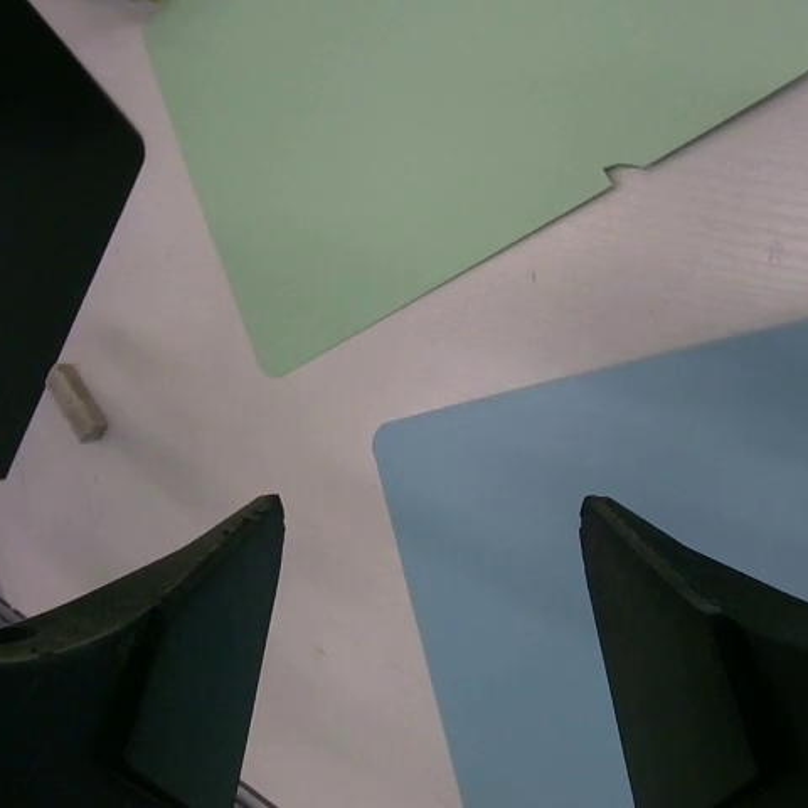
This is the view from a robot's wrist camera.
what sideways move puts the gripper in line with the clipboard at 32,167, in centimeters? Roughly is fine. 27 to the left
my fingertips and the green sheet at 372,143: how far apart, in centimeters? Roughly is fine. 21
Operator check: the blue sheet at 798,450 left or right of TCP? right
